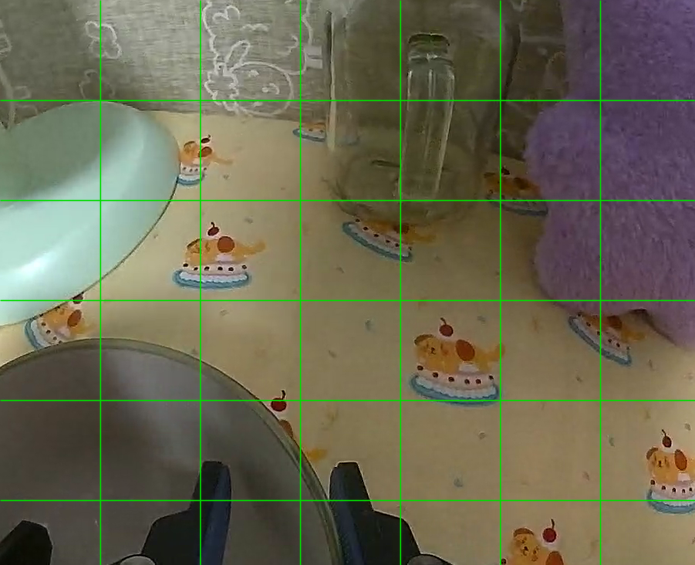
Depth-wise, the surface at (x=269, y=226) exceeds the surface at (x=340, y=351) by 4 centimetres.
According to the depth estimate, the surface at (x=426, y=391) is 18 centimetres from the camera.
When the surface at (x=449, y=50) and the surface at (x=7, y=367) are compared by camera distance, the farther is the surface at (x=449, y=50).
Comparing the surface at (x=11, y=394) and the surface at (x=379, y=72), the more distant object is the surface at (x=379, y=72).
